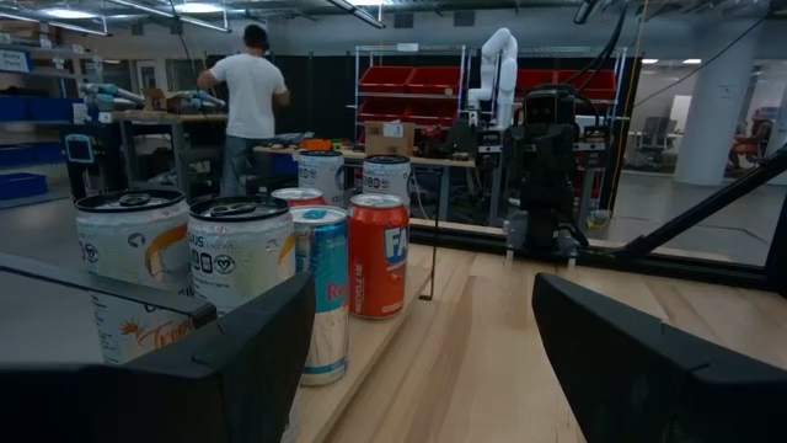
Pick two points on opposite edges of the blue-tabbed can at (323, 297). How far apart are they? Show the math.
True span ≈ 13.9 cm
Endpoints: (318, 206), (329, 382)
Span in the image = sqrt((329 - 318)^2 + (382 - 206)^2) = 176 px
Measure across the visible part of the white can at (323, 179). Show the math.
True span ≈ 5.4 cm
Endpoints: (299, 179), (343, 179)
Span in the image = 343 - 299 = 44 px
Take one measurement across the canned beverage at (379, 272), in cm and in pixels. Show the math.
True span ≈ 12.6 cm
Endpoints: (379, 195), (379, 318)
Span in the image = 318 - 195 = 123 px
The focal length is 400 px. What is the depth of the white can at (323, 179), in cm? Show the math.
Distance from the camera = focal length * true span / span in the image = 400 * 5.4 / 44 = 49.1 cm
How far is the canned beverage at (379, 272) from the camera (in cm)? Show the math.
Distance from the camera = focal length * true span / span in the image = 400 * 12.6 / 123 = 41.0 cm
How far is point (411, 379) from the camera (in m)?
0.39
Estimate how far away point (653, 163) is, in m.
4.40
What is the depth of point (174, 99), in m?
3.27
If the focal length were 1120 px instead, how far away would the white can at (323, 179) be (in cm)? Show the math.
Distance from the camera = focal length * true span / span in the image = 1120 * 5.4 / 44 = 137.5 cm
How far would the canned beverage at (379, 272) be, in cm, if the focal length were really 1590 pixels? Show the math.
Distance from the camera = focal length * true span / span in the image = 1590 * 12.6 / 123 = 162.9 cm
